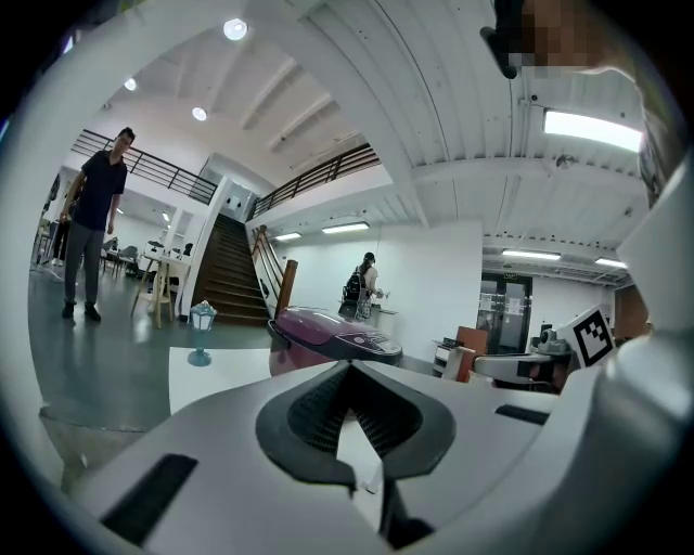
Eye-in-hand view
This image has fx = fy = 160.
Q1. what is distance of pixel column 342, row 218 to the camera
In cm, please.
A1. Roughly 361.8 cm.

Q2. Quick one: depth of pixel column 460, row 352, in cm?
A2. It's about 193.7 cm away.

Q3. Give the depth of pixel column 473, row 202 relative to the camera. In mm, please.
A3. 2027 mm or so.

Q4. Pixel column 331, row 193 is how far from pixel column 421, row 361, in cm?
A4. approx 323.7 cm

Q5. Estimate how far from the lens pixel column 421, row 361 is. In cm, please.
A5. It's 241.4 cm away.

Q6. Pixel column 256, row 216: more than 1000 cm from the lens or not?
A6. No.

